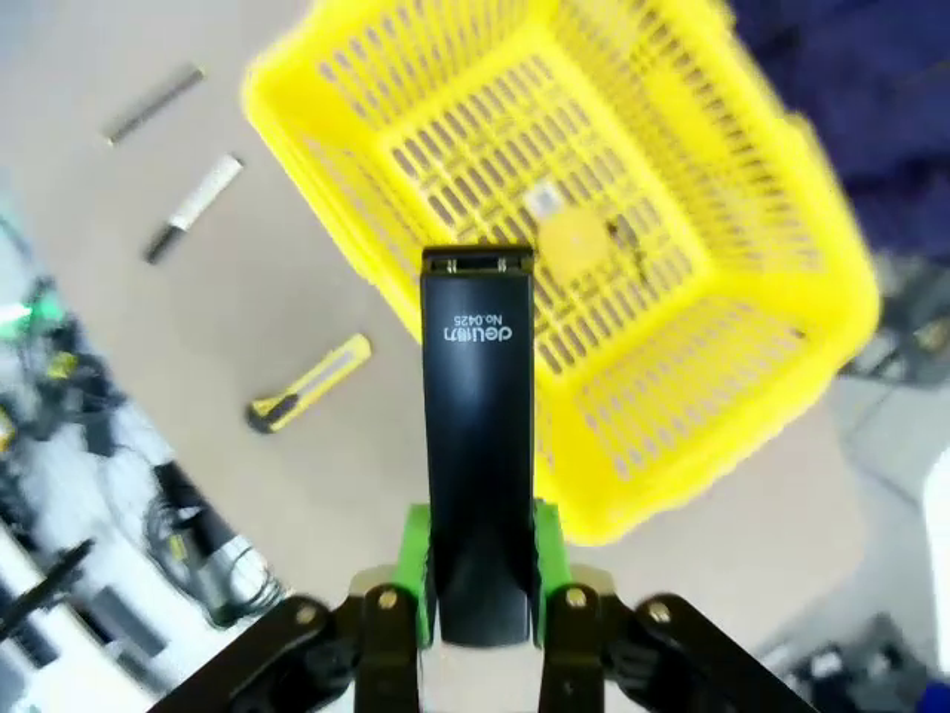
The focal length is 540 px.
Input: gripper aperture needed for the black stapler? Roughly is fine. Tell me briefly.
Output: It's about 24 mm across.
Input: What's the camera depth reading for the basket? Roughly is fine. Tell me briefly.
Output: 417 mm.
Input: depth check: the black stapler vs the round yellow tape measure, which is farther
Tell me briefly.
Output: It would be the round yellow tape measure.
